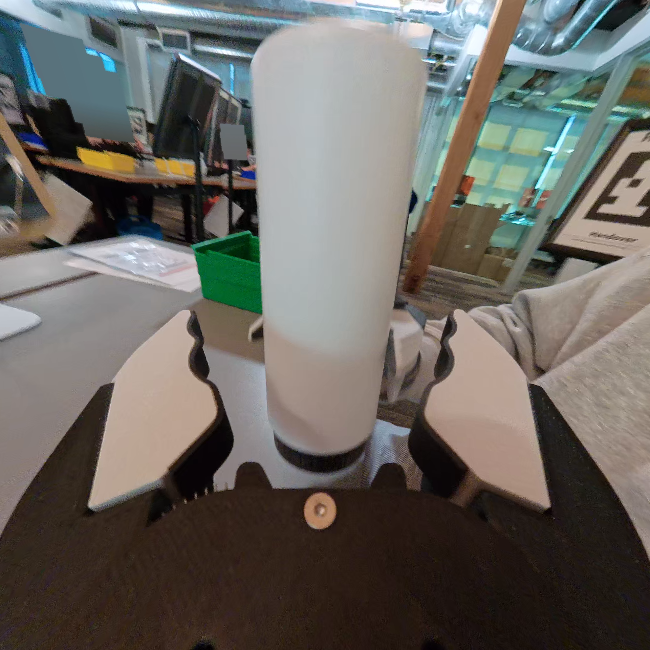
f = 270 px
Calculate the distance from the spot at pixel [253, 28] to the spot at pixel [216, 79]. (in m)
5.08

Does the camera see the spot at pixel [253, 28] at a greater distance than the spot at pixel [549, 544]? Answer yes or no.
Yes.

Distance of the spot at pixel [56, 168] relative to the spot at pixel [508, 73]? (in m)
5.66

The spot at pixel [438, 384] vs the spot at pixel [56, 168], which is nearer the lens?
spot at pixel [438, 384]

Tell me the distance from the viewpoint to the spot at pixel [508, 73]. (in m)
3.97

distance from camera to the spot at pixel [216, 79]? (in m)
1.02

